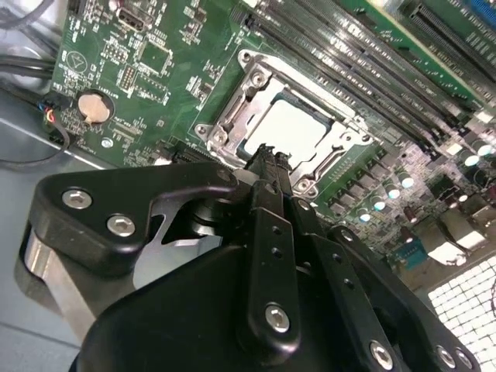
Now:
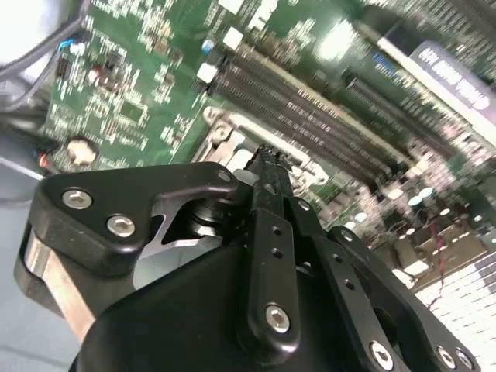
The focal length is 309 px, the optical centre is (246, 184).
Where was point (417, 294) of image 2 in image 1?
[468, 272]
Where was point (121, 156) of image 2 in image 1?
[138, 115]
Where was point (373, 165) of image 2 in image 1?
[426, 118]
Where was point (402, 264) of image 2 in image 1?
[453, 237]
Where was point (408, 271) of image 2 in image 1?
[461, 244]
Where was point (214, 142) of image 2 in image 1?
[249, 91]
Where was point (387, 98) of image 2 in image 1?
[454, 31]
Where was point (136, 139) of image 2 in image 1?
[157, 93]
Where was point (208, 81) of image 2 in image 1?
[250, 8]
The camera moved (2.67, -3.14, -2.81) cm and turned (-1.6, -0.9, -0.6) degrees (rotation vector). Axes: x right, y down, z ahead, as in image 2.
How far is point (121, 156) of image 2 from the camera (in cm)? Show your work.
Same point in image 1: (138, 115)
Lens distortion: small
With the camera's turn undone = (138, 115) rotated by (1.6, 0.9, 0.6) degrees = (143, 105)
Parallax in y = 105 - 156 = -51 px
Pixels from centre = 105 - 184 = -79 px
Depth = (focal length * move down - pixels from centre * move ahead) / parallax = (309 * (-3.14) - (-79) * (-2.81)) / (-51) = (-970.26 - 221.99) / (-51) = -1192.25 / (-51) = 23.4 cm
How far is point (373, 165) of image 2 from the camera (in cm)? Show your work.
Same point in image 1: (426, 118)
Lens distortion: small
With the camera's turn undone = (426, 118) rotated by (1.6, 0.9, 0.6) degrees = (434, 110)
Parallax in x = 434 - 373 = 61 px
Pixels from centre = 434 - 246 = 188 px
Depth = (focal length * move right - pixels from centre * move ahead) / parallax = (309 * 2.67 - 188 * (-2.81)) / 61 = (825.03 - (-528.28)) / 61 = 1353.31 / 61 = 22.2 cm
